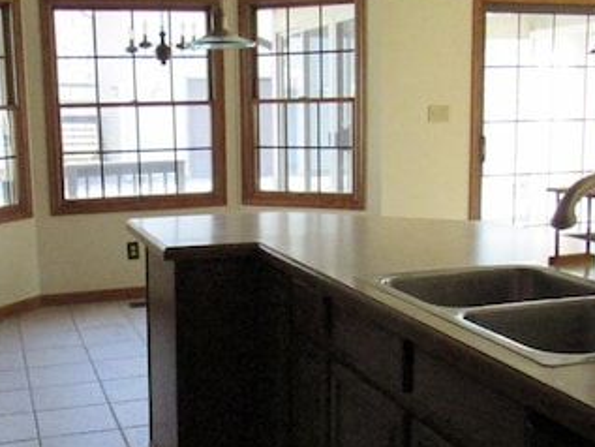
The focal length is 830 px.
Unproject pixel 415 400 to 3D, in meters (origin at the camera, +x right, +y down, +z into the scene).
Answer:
(0.25, 0.38, 1.77)

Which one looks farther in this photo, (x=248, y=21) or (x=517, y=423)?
(x=248, y=21)

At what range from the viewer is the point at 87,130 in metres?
5.85

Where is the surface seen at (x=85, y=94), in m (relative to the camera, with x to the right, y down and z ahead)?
(-1.50, -0.91, 5.83)

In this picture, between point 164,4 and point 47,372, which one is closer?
point 47,372

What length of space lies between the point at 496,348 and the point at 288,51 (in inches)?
188

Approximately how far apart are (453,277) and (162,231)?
1.17m

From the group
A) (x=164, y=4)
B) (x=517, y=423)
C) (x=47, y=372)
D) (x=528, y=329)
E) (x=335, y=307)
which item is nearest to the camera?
(x=517, y=423)

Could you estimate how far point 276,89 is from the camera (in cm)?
607

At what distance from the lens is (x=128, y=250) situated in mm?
5940

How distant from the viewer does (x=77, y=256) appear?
19.2 feet

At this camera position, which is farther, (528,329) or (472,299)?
(472,299)

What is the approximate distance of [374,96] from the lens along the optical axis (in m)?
5.68

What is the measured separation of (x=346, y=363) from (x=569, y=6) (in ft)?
16.0

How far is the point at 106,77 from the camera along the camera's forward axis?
19.3 ft

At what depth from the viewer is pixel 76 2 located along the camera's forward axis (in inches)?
223

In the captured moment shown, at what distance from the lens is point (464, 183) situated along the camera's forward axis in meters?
5.93

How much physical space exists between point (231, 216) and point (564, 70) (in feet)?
12.8

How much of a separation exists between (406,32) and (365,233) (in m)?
3.07

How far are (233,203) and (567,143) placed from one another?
8.47 feet

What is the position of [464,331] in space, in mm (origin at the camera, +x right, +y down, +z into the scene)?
(319, 207, 1611)

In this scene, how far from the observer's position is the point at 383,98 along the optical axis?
5612 mm

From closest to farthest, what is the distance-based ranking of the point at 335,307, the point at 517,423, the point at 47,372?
the point at 517,423 < the point at 335,307 < the point at 47,372
